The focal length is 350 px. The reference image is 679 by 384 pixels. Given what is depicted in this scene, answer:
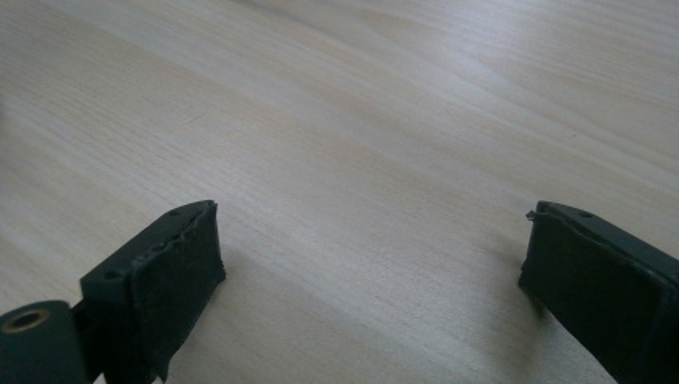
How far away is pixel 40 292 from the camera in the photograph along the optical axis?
97mm

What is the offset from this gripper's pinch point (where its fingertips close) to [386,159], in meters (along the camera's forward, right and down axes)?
(0.006, 0.007, -0.018)

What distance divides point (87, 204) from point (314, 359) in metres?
0.086

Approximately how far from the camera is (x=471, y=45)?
0.479 ft

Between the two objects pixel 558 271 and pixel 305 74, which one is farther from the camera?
pixel 305 74

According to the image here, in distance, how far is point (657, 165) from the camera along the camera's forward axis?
118mm

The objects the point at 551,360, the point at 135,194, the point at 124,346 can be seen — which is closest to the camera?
the point at 124,346

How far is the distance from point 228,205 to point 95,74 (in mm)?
84

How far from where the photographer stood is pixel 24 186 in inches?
4.44

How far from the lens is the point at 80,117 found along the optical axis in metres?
0.126

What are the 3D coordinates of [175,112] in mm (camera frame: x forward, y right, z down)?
(128, -60, -29)

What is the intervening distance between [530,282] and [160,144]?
4.86 inches

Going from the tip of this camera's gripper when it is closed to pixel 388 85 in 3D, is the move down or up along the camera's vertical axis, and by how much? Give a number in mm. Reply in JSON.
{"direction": "up", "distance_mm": 48}

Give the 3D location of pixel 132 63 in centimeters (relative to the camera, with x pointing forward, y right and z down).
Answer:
(14.0, -8.4, -5.2)

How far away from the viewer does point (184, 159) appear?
0.118 metres

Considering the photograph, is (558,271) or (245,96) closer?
(558,271)

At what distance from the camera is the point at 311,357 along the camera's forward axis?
0.294 feet

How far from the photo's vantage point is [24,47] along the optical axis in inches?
5.66

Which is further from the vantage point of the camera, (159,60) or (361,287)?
(159,60)

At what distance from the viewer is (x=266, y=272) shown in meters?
0.100

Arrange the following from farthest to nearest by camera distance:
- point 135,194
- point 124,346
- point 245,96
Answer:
point 245,96 → point 135,194 → point 124,346

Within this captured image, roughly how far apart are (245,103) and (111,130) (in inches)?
1.90

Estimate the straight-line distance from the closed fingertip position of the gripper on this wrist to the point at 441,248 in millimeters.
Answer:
26

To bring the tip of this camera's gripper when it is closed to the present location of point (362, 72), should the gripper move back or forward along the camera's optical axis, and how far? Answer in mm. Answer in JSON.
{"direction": "forward", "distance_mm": 25}

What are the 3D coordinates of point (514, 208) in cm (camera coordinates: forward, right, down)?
(11.0, 5.6, 0.5)

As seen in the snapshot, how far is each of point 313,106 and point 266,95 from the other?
1.9 centimetres

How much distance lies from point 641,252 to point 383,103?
90 mm
